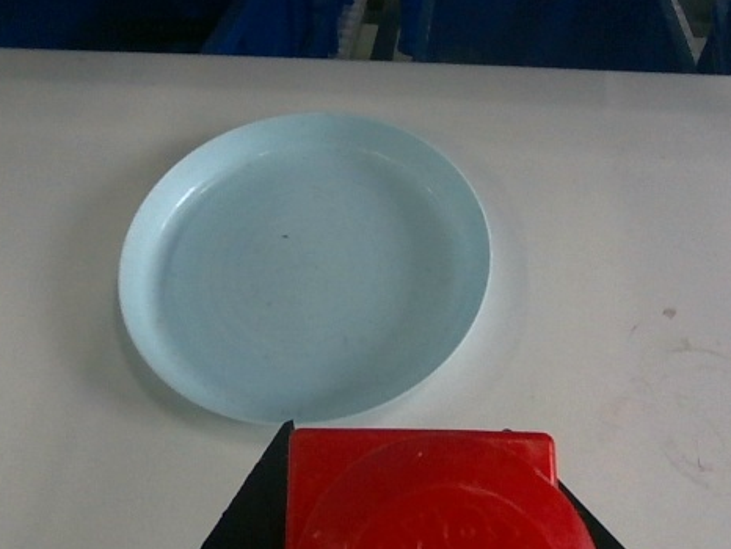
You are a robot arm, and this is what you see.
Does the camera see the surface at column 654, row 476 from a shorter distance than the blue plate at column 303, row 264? Yes.
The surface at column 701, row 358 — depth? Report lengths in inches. 11.5 inches.
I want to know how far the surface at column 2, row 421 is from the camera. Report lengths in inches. 11.2 inches.
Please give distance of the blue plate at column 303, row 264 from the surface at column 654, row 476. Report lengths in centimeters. 18.7 centimeters.
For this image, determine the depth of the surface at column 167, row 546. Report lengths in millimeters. 252 millimeters.
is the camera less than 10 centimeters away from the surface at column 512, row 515 Yes.
